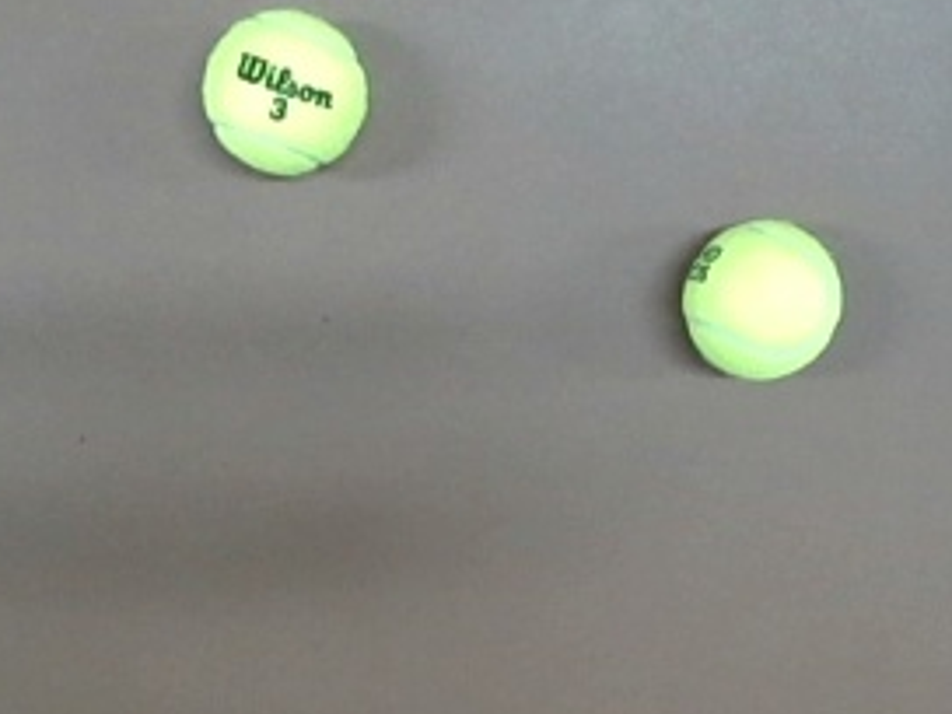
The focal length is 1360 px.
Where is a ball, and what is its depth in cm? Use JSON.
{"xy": [281, 89], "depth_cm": 54.9}
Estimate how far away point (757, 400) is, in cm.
63.7
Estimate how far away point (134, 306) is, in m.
0.63
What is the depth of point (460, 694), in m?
0.67
